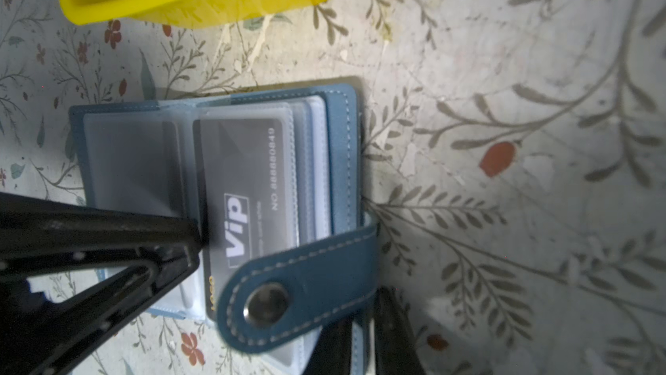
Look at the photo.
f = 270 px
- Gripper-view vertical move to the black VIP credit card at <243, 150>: Up.
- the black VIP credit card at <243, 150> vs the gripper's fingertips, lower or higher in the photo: Higher.
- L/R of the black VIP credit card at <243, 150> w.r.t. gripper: Left.
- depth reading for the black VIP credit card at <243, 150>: 4 inches.
